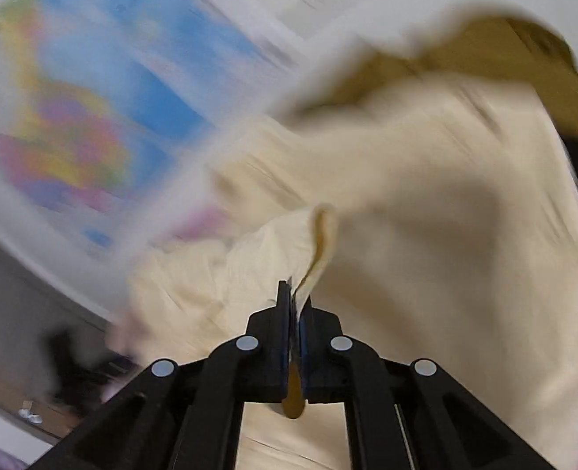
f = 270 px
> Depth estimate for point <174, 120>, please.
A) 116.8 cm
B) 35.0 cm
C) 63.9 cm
B
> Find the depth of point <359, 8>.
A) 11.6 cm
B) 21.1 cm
B
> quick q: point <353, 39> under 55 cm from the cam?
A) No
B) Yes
B
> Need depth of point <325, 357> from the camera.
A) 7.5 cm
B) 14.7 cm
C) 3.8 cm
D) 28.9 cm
A
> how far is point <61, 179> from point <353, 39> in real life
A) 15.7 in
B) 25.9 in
B
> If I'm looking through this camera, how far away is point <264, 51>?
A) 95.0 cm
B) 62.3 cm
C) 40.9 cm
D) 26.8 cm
D
